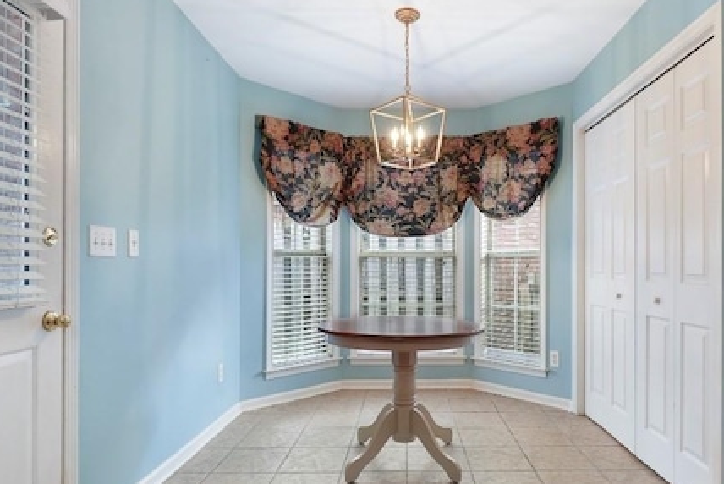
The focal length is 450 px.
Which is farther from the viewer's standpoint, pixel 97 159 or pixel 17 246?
pixel 97 159

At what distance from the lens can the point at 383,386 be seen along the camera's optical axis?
12.6 feet

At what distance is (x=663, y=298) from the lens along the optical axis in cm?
205

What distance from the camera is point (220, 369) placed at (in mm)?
3097

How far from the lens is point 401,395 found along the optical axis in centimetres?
233

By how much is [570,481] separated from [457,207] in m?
2.27

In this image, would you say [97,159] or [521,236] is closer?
[97,159]

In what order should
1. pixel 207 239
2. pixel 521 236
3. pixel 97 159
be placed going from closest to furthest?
pixel 97 159 < pixel 207 239 < pixel 521 236

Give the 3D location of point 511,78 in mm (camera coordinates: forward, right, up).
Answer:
(3252, 1117, 1190)

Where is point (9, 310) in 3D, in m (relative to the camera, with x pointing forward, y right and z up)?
(1.56, -1.08, -0.22)

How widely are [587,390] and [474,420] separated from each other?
85 centimetres

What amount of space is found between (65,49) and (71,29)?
3.5 inches

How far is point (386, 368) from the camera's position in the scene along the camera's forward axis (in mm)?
3871

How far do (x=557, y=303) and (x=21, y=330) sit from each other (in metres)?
3.10

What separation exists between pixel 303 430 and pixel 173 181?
1700 millimetres

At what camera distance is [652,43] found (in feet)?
7.09

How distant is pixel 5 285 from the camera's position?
5.02 ft

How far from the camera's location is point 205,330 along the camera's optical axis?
113 inches

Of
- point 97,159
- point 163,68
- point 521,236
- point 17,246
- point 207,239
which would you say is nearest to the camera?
point 17,246

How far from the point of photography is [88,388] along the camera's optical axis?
1.86 meters

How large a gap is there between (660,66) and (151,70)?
2.48 m

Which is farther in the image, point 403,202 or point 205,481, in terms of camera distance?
point 403,202

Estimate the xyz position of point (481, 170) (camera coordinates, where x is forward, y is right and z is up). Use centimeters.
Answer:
(367, 101, 59)
